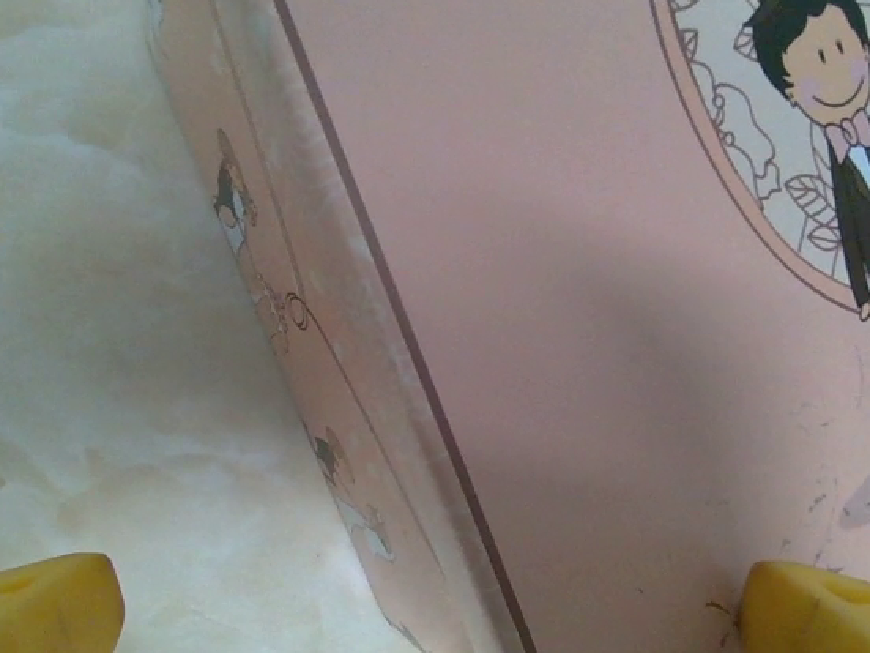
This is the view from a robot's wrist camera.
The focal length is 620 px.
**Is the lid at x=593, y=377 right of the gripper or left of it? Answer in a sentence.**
In the photo, the lid at x=593, y=377 is found to the right of the gripper.

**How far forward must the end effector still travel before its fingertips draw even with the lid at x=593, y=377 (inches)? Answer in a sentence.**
Moving straight along its axis, the tool tip reaches the level of the lid at x=593, y=377 after 0.3 inches.

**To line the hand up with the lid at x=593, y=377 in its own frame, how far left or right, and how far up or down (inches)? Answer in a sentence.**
The sideways and vertical offset from the gripper's axis to the lid at x=593, y=377 is 0.9 inches to the right and 1.3 inches up.

